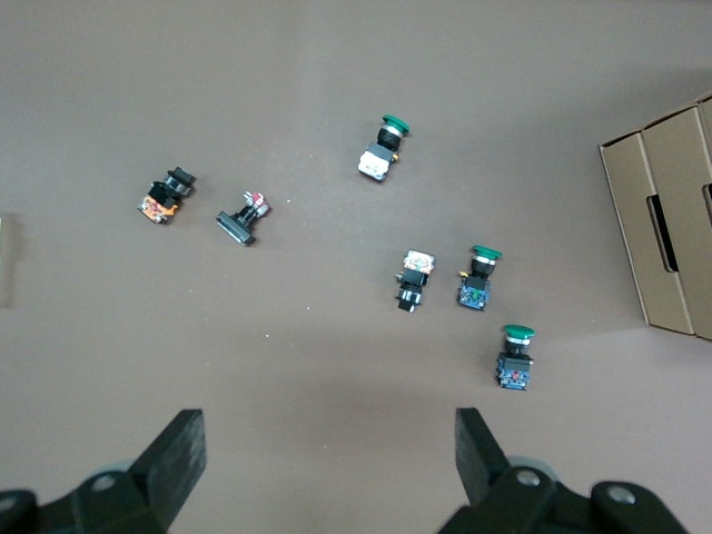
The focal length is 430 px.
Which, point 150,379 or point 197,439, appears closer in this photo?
point 197,439

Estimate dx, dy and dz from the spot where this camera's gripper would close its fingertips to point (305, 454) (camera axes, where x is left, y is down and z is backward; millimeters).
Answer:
(62, 194, -422)

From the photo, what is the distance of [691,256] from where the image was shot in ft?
1.441

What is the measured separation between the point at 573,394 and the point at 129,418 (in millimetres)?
606

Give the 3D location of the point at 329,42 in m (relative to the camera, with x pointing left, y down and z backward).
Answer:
(0.038, -0.297, -0.563)

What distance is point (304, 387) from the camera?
0.582 meters

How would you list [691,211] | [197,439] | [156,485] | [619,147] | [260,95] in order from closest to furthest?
[156,485] → [197,439] → [691,211] → [619,147] → [260,95]

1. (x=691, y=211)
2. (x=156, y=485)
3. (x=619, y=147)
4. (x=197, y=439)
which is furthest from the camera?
(x=619, y=147)

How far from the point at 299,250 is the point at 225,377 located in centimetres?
20.2

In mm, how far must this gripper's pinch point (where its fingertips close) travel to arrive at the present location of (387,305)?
410

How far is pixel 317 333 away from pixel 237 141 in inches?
10.94

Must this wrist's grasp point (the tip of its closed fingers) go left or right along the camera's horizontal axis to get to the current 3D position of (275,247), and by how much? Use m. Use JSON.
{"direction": "left", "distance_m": 0.101}

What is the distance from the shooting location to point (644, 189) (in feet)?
1.583

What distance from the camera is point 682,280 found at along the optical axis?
0.461m

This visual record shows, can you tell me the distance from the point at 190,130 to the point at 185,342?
0.288 m

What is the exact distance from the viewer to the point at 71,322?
1.962 ft

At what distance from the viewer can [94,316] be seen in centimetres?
59.6

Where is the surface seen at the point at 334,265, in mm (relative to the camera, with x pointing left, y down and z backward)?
(32, -5, -573)

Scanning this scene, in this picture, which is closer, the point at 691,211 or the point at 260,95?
the point at 691,211

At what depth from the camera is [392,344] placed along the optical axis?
572 millimetres

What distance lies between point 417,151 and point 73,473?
2.157 feet

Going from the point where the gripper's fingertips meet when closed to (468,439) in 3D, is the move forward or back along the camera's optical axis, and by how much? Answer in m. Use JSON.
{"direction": "back", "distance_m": 0.033}

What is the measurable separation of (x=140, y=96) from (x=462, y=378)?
57.7 cm

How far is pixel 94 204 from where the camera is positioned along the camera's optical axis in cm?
59.0

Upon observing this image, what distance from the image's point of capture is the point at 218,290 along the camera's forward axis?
0.584 metres

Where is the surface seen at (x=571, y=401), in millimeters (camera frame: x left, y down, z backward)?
(-278, 173, -560)
